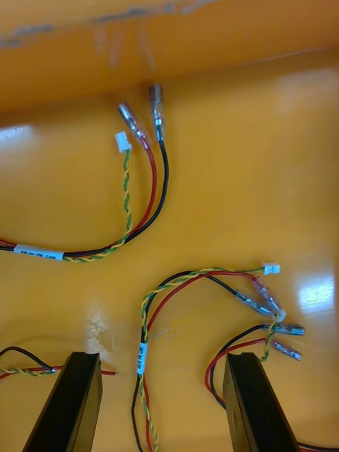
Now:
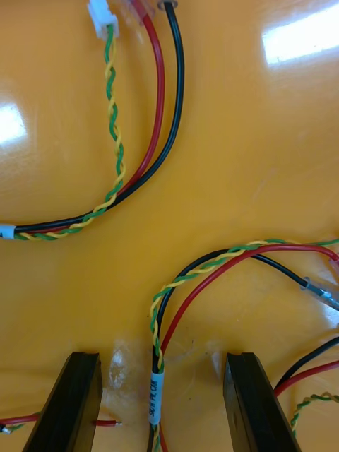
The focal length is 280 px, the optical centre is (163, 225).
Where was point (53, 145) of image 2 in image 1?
[88, 207]
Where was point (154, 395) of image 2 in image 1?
[141, 356]
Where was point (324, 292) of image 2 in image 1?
[247, 299]
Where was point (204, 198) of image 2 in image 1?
[177, 242]
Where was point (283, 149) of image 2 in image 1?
[225, 216]
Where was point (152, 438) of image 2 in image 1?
[138, 383]
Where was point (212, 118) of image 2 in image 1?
[184, 197]
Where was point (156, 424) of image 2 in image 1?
[141, 374]
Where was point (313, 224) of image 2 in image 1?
[242, 259]
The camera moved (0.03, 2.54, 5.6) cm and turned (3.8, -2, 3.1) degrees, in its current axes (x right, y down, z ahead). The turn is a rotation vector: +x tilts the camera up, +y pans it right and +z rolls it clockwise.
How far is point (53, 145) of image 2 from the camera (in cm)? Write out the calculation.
In image 1: (88, 207)
Lens distortion: small
Corrected for the turn = (88, 207) rotated by (-3.8, 2, -3.1) degrees = (98, 229)
Shift in y = 229 - 145 = 84 px
Pixels from centre = 229 - 225 = 4 px
Depth = (focal length · move down - pixels from centre · move ahead) / shift = (280 · 2.54 - 4 · 5.6) / 84 = (711.2 - 22.4) / 84 = 688.8 / 84 = 8.2 cm
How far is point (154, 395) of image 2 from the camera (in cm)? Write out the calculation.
In image 1: (141, 356)
Lens distortion: small
Corrected for the turn = (141, 356) rotated by (-3.8, 2, -3.1) degrees = (158, 380)
Shift in y = 380 - 395 = -15 px
Pixels from centre = 380 - 225 = 155 px
Depth = (focal length · move down - pixels from centre · move ahead) / shift = (280 · 2.54 - 155 · 5.6) / (-15) = (711.2 - 868) / (-15) = -156.8 / (-15) = 10.5 cm
